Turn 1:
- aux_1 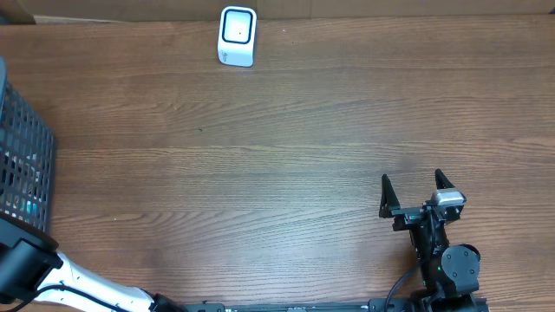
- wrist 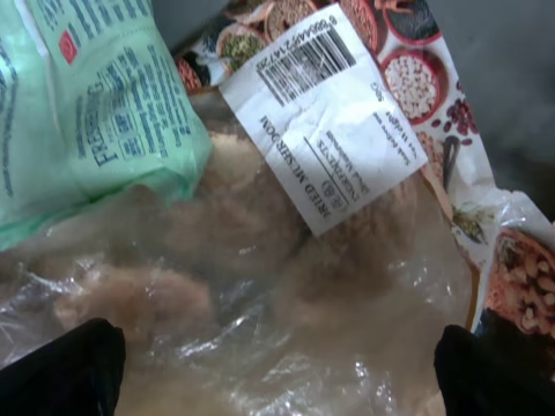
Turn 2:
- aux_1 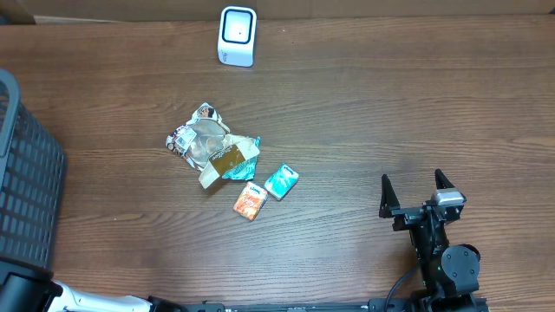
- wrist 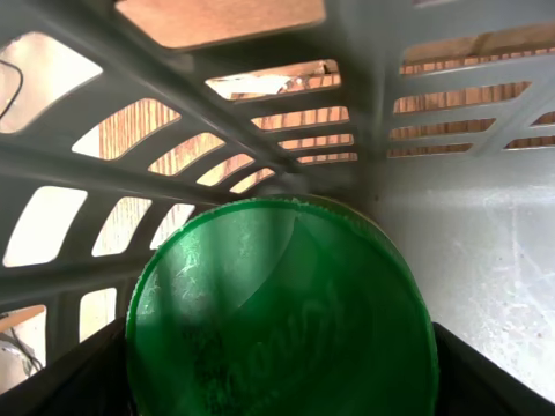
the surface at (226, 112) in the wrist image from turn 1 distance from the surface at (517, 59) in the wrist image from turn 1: 100 millimeters
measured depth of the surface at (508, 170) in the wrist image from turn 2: 157 millimeters
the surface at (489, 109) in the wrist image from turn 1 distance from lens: 133 millimeters
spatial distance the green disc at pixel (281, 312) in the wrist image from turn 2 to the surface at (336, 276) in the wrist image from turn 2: 14 millimeters
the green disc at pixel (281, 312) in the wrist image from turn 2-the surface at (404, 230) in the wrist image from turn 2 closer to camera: the green disc at pixel (281, 312) in the wrist image from turn 2
